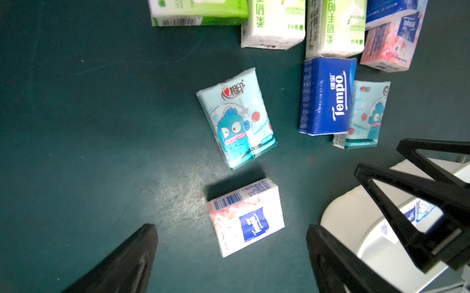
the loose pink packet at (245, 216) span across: 71 mm
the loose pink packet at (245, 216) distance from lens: 161 mm
